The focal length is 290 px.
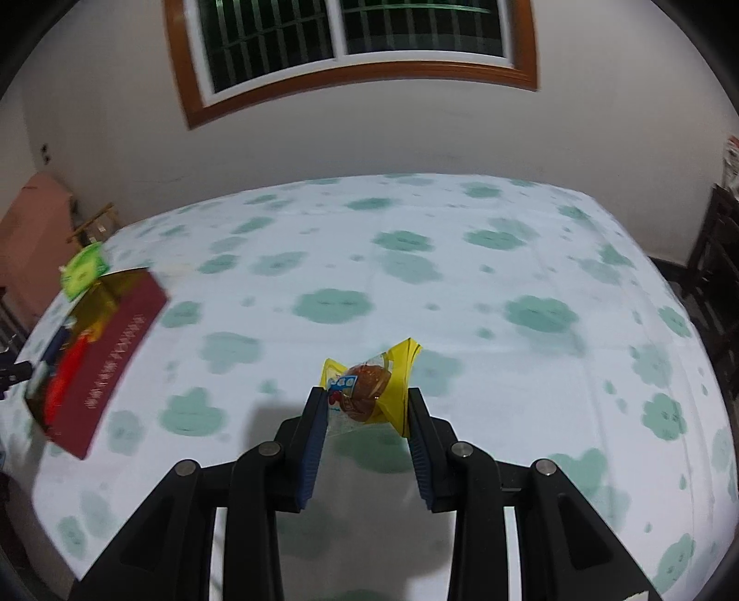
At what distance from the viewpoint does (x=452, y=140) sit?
914 mm

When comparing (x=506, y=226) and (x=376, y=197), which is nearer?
(x=506, y=226)

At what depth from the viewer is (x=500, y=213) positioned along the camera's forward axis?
13.37 inches

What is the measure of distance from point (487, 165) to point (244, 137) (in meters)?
1.053

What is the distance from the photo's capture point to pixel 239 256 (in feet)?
1.097

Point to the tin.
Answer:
[92, 361]

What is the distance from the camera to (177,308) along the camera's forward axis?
11.06 inches

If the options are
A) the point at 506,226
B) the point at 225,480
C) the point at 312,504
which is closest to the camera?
the point at 225,480

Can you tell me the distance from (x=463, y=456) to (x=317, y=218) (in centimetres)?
36.8

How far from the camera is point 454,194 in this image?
0.391 meters

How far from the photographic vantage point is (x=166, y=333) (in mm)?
254

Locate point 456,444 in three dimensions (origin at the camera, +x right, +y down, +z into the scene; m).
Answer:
(0.027, 0.037, 0.076)

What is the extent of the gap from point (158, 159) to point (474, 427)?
5.757 ft

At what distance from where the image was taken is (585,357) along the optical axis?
6.87 inches

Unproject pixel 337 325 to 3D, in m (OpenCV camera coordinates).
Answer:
(-0.021, 0.005, 0.232)

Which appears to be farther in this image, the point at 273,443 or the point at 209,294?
the point at 209,294

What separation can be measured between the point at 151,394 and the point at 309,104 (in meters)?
1.149

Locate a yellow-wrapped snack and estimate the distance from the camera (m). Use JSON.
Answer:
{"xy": [370, 383], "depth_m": 0.108}

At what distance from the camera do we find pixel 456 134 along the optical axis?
0.894 metres
